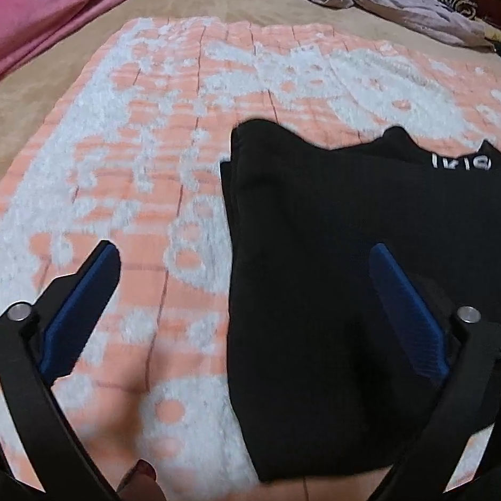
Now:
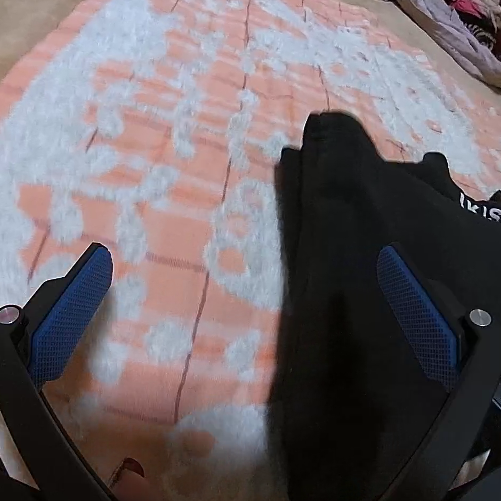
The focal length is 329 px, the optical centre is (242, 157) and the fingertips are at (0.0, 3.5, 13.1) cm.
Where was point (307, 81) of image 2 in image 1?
[255, 105]
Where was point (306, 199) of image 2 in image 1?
[232, 200]
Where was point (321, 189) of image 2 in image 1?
[240, 188]
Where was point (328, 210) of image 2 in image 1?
[246, 204]
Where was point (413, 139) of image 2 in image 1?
[375, 123]
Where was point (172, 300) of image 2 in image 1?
[140, 295]
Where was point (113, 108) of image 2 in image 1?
[89, 170]
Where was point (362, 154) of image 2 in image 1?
[279, 148]
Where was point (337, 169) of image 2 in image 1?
[251, 168]
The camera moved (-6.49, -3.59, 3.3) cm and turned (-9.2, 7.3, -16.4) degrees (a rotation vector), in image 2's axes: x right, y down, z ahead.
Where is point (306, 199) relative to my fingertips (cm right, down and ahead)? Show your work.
Match in image 1: (232, 200)
Lens distortion: small
Without the rotation = (232, 200) rotated by (9.2, -7.3, 16.4) degrees = (186, 137)
Parallax in x = 186 - 306 = -120 px
Pixels from centre = 186 - 242 = -56 px
Depth = (focal length * move right - pixels from centre * move ahead) / parallax = (329 * (-6.49) - (-56) * 3.3) / (-120) = (-2135.21 - (-184.8)) / (-120) = -1950.41 / (-120) = 16.3 cm
Right of the camera = (x - centre x) * depth / focal length = (306 - 242) * 16.3 / 329 = 3.2 cm
Down from the camera = (y - centre y) * depth / focal length = (199 - 157) * 16.3 / 329 = 2.1 cm
Offset = (right, down, depth) - fingertips = (3.2, 2.1, 16.3) - (0.0, 3.5, 13.1) = (3.2, -1.4, 3.2) cm
Is that point where the fingertips would close? no
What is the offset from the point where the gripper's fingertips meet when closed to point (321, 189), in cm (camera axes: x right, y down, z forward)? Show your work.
Match in image 1: (240, 188)
Lens distortion: small
Without the rotation = (240, 188) rotated by (9.2, -7.3, 16.4) degrees = (197, 128)
Parallax in x = 197 - 321 = -124 px
Pixels from centre = 197 - 242 = -45 px
Depth = (focal length * move right - pixels from centre * move ahead) / parallax = (329 * (-6.49) - (-45) * 3.3) / (-124) = (-2135.21 - (-148.5)) / (-124) = -1986.71 / (-124) = 16.0 cm
Right of the camera = (x - centre x) * depth / focal length = (321 - 242) * 16.0 / 329 = 3.8 cm
Down from the camera = (y - centre y) * depth / focal length = (189 - 157) * 16.0 / 329 = 1.6 cm
Offset = (right, down, depth) - fingertips = (3.8, 1.6, 16.0) - (0.0, 3.5, 13.1) = (3.8, -1.9, 2.9) cm
Is that point where the fingertips would close? no
